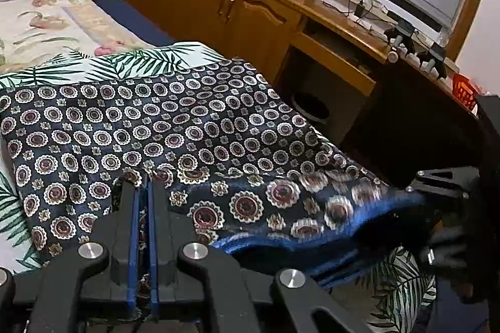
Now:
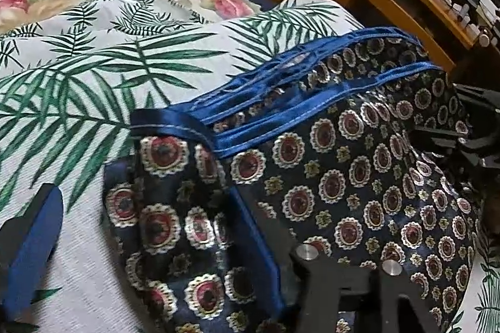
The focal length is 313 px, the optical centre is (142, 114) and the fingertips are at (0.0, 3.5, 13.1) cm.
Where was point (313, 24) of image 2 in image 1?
[164, 57]
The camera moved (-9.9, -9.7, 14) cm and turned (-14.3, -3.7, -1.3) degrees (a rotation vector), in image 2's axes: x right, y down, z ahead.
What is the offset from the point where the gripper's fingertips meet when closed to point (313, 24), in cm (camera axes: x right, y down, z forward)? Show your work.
In image 1: (164, 57)
Lens distortion: too large to triangulate
Depth by eye ≈ 24.8 cm
Right of the camera ≈ 15.7 cm
Down from the camera ≈ -8.3 cm
Offset = (right, down, depth) - fingertips = (15.7, -8.3, 24.8) - (0.0, 3.5, 13.1) = (15.7, -11.8, 11.7) cm
Between the fingers? no
